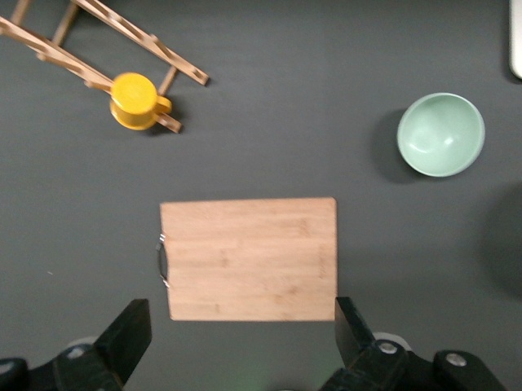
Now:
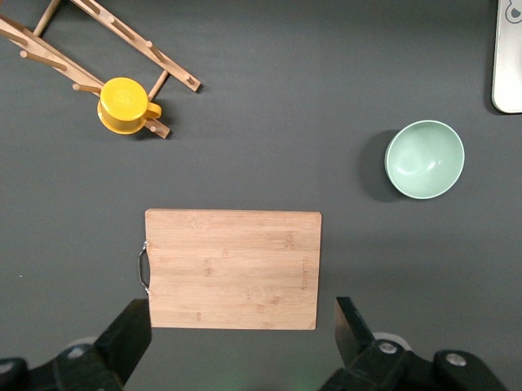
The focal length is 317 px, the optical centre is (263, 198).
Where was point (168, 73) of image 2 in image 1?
[176, 69]
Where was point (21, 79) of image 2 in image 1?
[44, 87]
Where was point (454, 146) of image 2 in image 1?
[471, 119]
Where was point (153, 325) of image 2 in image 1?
[173, 318]
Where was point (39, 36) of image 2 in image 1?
[59, 45]
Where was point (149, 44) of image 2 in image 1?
[154, 38]
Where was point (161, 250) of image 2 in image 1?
[177, 242]
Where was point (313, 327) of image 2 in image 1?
[333, 318]
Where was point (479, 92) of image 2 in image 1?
[497, 61]
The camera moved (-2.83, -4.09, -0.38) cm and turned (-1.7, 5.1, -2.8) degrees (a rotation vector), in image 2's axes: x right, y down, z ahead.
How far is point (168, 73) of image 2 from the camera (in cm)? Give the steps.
In image 1: (176, 69)
Lens distortion: small
Without the rotation = (176, 69) rotated by (1.7, -5.1, 2.8) degrees = (150, 49)
Parallax in y = 49 - 73 = -24 px
Pixels from centre = 49 - 198 = -149 px
Depth = (focal length * move down - pixels from centre * move ahead) / parallax = (317 * (-4.09) - (-149) * (-0.38)) / (-24) = (-1296.53 - 56.62) / (-24) = -1353.15 / (-24) = 56.4 cm
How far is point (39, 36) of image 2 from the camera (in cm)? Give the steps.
In image 1: (59, 45)
Lens distortion: small
Without the rotation = (59, 45) rotated by (1.7, -5.1, 2.8) degrees = (22, 11)
Parallax in y = 11 - 36 = -25 px
Pixels from centre = 11 - 198 = -187 px
Depth = (focal length * move down - pixels from centre * move ahead) / parallax = (317 * (-4.09) - (-187) * (-0.38)) / (-25) = (-1296.53 - 71.06) / (-25) = -1367.59 / (-25) = 54.7 cm
